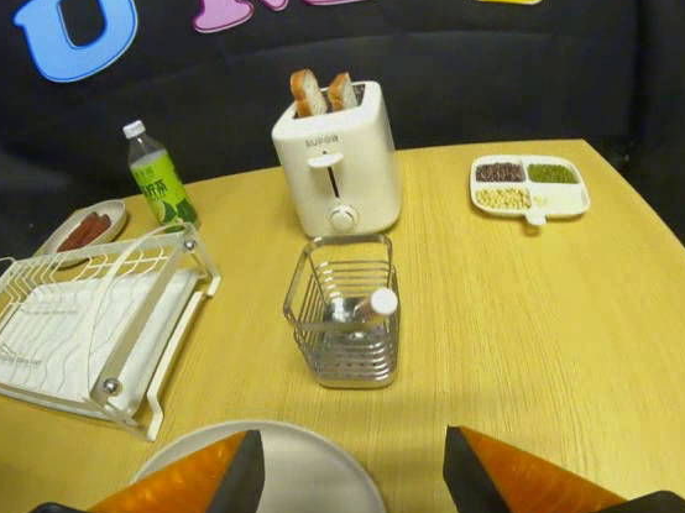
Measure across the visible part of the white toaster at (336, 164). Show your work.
Physical size ≈ 12.4 cm
Endpoints: (285, 177), (393, 150)
Size in pixels = √((393 - 285)² + (177 - 150)²) = 111 px
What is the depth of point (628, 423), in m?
0.235
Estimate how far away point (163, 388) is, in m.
0.359
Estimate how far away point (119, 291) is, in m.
0.485
